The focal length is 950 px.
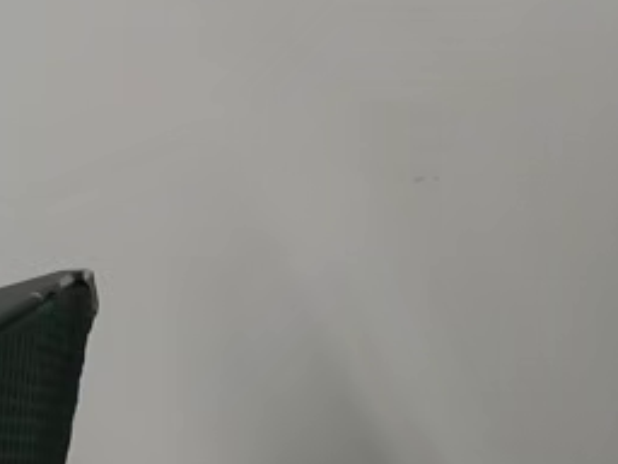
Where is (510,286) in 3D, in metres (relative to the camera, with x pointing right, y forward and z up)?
(0.037, 0.173, -0.010)

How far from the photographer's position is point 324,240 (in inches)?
7.18

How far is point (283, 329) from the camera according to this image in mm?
174

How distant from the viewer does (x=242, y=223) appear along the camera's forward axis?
186 mm

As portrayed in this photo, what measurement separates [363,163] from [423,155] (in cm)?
1.2

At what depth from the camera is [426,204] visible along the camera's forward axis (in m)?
0.184

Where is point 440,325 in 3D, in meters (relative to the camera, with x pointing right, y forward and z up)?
(0.023, 0.171, -0.017)

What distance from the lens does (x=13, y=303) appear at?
0.085m

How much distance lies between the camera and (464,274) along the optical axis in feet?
0.575

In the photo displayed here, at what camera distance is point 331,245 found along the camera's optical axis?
0.182 m

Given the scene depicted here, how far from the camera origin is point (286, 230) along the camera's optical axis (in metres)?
0.185

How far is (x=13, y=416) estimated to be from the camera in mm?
80

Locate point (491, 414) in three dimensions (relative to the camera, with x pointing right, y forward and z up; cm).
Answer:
(3.1, 16.2, -3.1)
